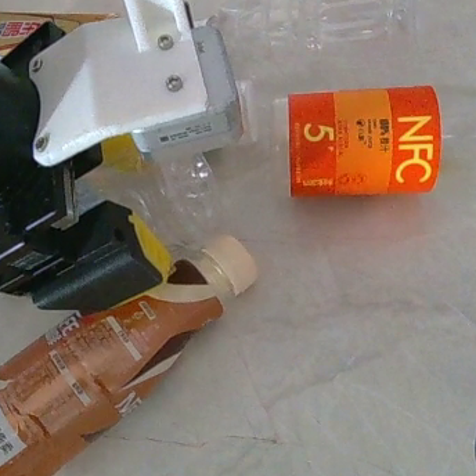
Which is nearer the gripper: the orange-labelled bottle @ <367, 141>, or the brown bottle @ <89, 374>?

The brown bottle.

